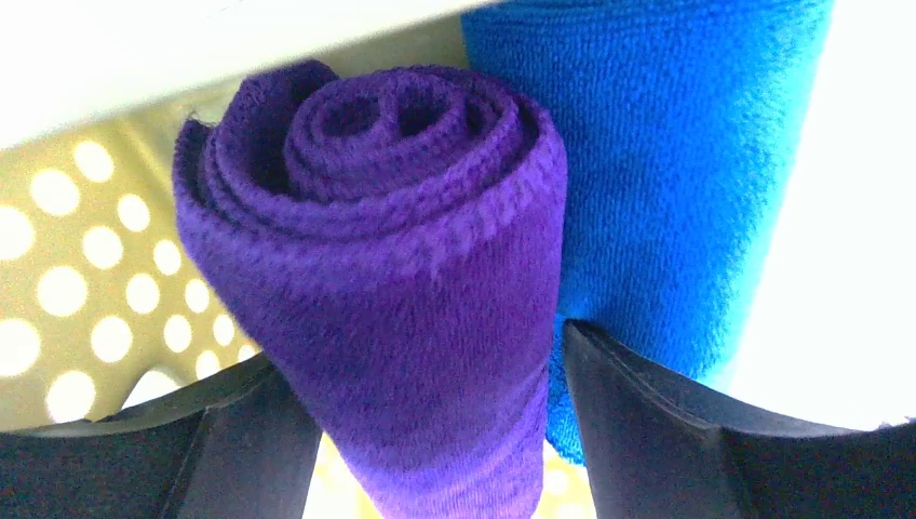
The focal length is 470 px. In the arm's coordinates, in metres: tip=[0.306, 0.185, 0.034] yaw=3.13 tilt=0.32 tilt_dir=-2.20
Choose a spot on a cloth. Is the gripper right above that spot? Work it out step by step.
Cloth: at (669, 80)
Going straight down, the gripper lands at: (451, 325)
Offset right in the image ≈ 0.039 m
Offset up in the image ≈ 0.079 m
Image right, in the arm's axes = (cos(yaw), sin(yaw)) = (cos(3.13), sin(3.13)) = (-1.000, 0.012)
Image up, in the arm's axes = (-sin(yaw), cos(yaw)) = (-0.012, -1.000)
Move = offset right × image right + offset up × image up = 0.039 × (-1.000, 0.012) + 0.079 × (-0.012, -1.000) = (-0.040, -0.079) m
Goal = tip + move = (0.306, 0.185) + (-0.040, -0.079) = (0.266, 0.106) m
Length of the move = √((-0.040)² + (-0.079)²) = 0.089 m
Lined up (within 0.02 m)? 0.089 ≥ 0.02, so no
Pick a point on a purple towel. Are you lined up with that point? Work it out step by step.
Purple towel: at (371, 186)
Going straight down, the gripper lands at: (451, 325)
Offset right in the image ≈ -0.019 m
Offset up in the image ≈ 0.070 m
Image right, in the arm's axes = (cos(yaw), sin(yaw)) = (cos(3.13), sin(3.13)) = (-1.000, 0.012)
Image up, in the arm's axes = (-sin(yaw), cos(yaw)) = (-0.012, -1.000)
Move = offset right × image right + offset up × image up = -0.019 × (-1.000, 0.012) + 0.070 × (-0.012, -1.000) = (0.018, -0.070) m
Goal = tip + move = (0.306, 0.185) + (0.018, -0.070) = (0.324, 0.115) m
Length of the move = √(0.018² + (-0.070)²) = 0.072 m
Lined up (within 0.02 m)? 0.072 ≥ 0.02, so no
